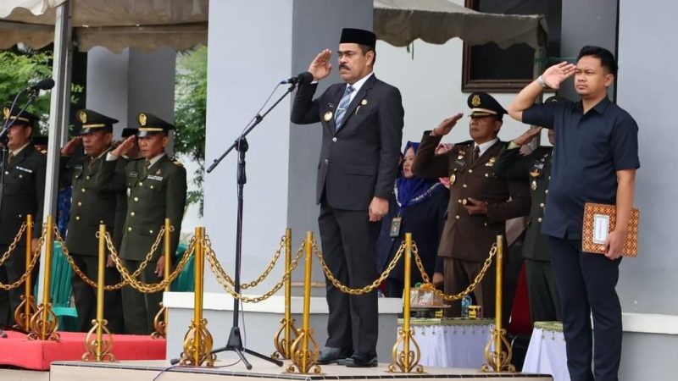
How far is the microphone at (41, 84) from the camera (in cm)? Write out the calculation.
Edges: (31, 88), (54, 82)
Actual span across the view ~ 15.7 cm
Apparent span = sqrt((54 - 31)**2 + (88 - 82)**2) = 24 px
Focal length ~ 2790 px
Distance = focal length * actual span / apparent span = 2790 * 15.7 / 24 = 1825.1 cm
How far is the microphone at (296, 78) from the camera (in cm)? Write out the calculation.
Edges: (280, 82), (313, 81)
Actual span across the view ~ 18.2 cm
Apparent span = sqrt((313 - 280)**2 + (82 - 81)**2) = 33 px
Distance = focal length * actual span / apparent span = 2790 * 18.2 / 33 = 1538.7 cm
